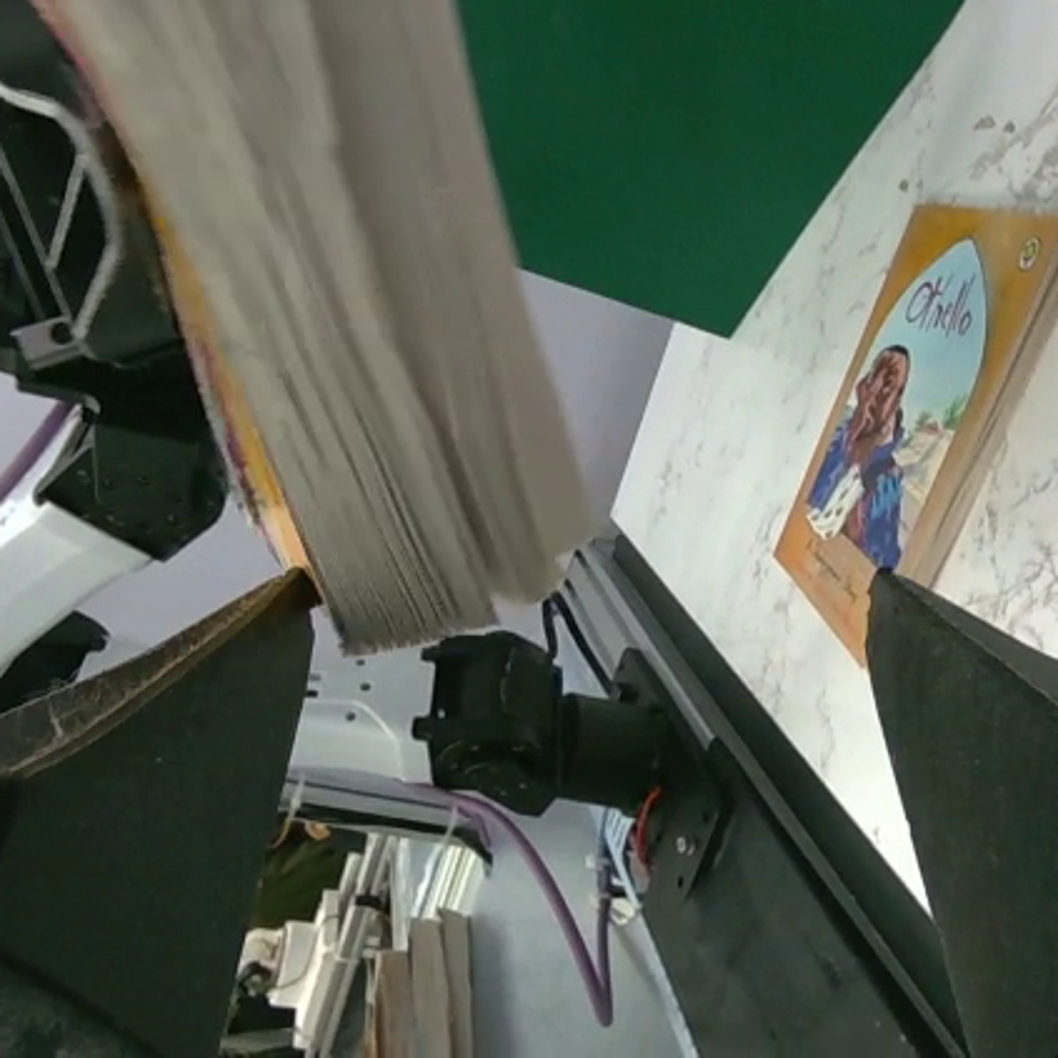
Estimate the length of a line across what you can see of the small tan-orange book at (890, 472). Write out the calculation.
Actual size ≈ 19.6 cm
Edges: (825, 616), (1008, 213)
Size in the image = sqrt((1008 - 825)^2 + (616 - 213)^2) = 443 px
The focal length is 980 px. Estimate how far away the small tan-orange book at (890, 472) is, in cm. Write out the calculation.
Depth = focal length * actual size / size in the image = 980 * 19.6 / 443 = 43.4 cm
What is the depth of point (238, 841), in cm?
11.7
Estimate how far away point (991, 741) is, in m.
0.10
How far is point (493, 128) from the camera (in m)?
0.56
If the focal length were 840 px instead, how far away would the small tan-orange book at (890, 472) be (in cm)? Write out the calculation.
Depth = focal length * actual size / size in the image = 840 * 19.6 / 443 = 37.2 cm
